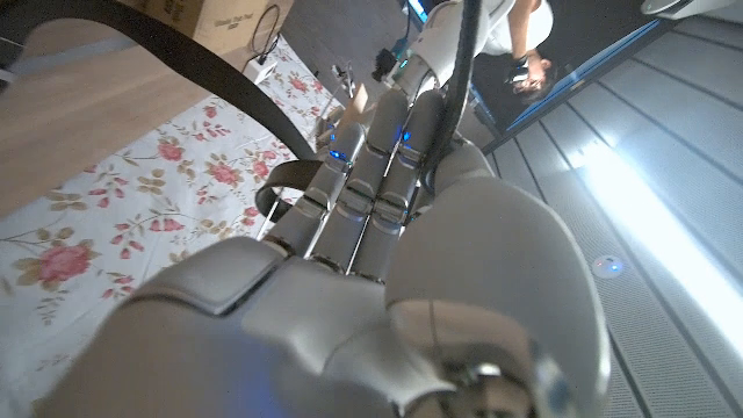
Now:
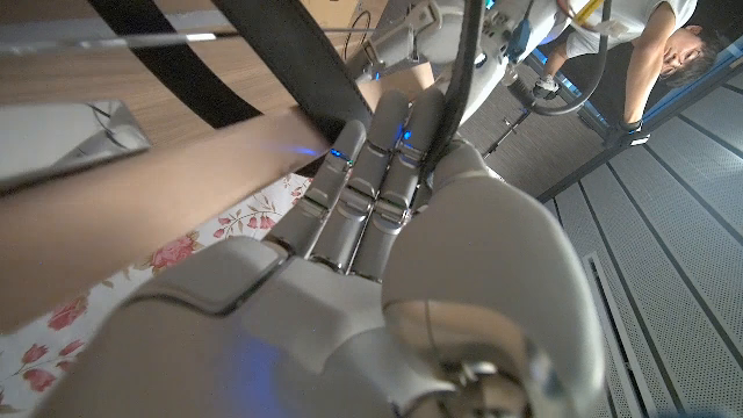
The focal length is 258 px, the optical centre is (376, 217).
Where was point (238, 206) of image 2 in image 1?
[137, 209]
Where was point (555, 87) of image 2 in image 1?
hidden
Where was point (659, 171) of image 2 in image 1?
[521, 164]
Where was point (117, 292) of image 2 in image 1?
[2, 310]
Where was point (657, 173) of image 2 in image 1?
[520, 166]
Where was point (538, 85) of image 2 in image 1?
hidden
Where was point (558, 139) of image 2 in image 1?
[459, 129]
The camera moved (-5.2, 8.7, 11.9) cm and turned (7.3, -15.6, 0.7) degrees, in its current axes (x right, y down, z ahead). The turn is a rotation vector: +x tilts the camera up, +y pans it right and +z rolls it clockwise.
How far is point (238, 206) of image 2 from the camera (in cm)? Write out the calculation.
In image 1: (137, 209)
Lens distortion: small
Corrected for the turn = (137, 209) rotated by (-7.3, 15.6, -0.7) degrees = (243, 243)
Disparity in y = 243 - 206 = 37 px
Pixels from centre = 243 - 217 = 26 px
Depth = (focal length · move down - pixels from centre · move ahead) / disparity = (258 · 8.7 - 26 · 11.9) / 37 = (2244.6 - 309.4) / 37 = 1935.2 / 37 = 52.3 cm
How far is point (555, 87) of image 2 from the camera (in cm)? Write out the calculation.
In image 1: hidden, so can't triangulate
Depth ≈ 135.1 cm
